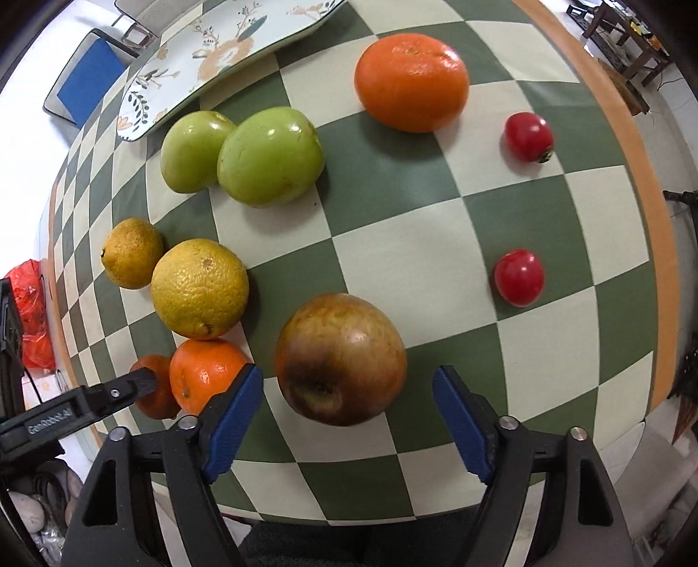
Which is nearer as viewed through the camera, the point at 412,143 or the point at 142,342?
the point at 412,143

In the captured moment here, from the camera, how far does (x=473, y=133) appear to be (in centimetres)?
12.8

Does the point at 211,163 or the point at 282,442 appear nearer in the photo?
the point at 211,163

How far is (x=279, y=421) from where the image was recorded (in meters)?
0.180

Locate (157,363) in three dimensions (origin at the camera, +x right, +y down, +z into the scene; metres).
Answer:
(-0.147, 0.052, 0.166)

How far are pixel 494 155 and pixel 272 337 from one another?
18.2 centimetres

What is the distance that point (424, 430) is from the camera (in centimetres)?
15.8

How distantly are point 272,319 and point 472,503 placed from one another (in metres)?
0.223

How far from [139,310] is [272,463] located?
0.608ft

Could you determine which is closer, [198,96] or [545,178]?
[545,178]

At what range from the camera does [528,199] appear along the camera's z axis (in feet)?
0.415

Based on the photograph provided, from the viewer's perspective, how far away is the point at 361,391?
0.336ft

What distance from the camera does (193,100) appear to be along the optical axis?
160 millimetres

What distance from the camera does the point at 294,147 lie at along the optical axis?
0.114 meters

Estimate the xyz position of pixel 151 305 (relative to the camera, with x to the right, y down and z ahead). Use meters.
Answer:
(-0.175, 0.008, 0.194)

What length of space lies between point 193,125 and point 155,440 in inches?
6.38

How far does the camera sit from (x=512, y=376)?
0.142 meters

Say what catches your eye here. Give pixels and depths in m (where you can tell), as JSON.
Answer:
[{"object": "blue chair", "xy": [87, 83]}, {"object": "red plastic bag", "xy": [29, 300]}, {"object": "flowered plate", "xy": [209, 57]}, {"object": "brown apple", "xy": [341, 358], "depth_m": 0.101}]
